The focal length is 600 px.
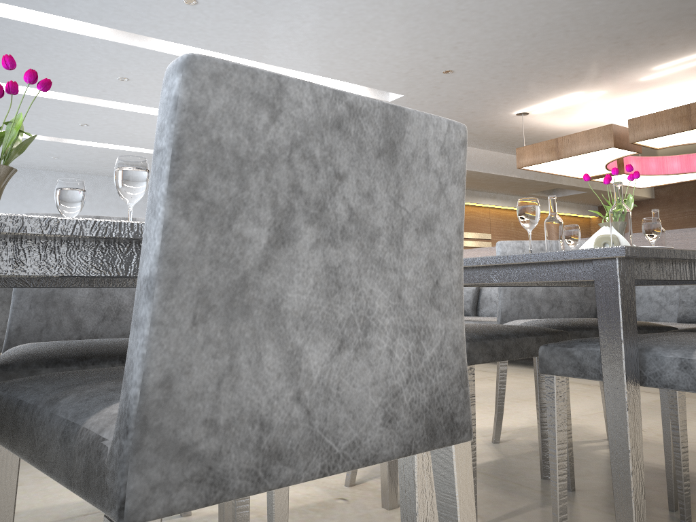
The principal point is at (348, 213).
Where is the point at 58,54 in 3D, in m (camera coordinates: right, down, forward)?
(-2.33, -1.28, 4.84)

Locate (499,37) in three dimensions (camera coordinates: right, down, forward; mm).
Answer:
(1163, -1352, 4600)

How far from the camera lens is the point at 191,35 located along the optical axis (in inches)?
177

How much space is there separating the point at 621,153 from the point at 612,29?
5.76 ft

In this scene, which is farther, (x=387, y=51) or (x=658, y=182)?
(x=658, y=182)

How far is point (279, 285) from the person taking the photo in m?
0.56

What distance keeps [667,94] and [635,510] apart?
5.90m

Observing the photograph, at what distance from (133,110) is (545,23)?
4201 mm

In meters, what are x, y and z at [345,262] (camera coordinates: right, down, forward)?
(0.00, 0.05, 0.61)

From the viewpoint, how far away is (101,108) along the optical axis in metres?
6.22

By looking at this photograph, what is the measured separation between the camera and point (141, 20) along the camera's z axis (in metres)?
4.25

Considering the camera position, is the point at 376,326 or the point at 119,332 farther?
the point at 119,332

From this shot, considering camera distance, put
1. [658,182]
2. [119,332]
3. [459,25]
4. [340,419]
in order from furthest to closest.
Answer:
[658,182]
[459,25]
[119,332]
[340,419]

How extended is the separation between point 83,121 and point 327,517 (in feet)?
20.3

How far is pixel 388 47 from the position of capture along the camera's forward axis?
476 cm

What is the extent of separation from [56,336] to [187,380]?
1.07m

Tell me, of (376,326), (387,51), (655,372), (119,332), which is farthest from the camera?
(387,51)

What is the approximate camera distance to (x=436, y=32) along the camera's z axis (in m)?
4.50

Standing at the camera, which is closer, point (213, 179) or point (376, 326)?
point (213, 179)

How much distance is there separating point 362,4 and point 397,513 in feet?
10.9

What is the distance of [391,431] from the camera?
633 mm

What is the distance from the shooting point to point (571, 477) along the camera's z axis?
5.56ft

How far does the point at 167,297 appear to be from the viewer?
0.49 meters
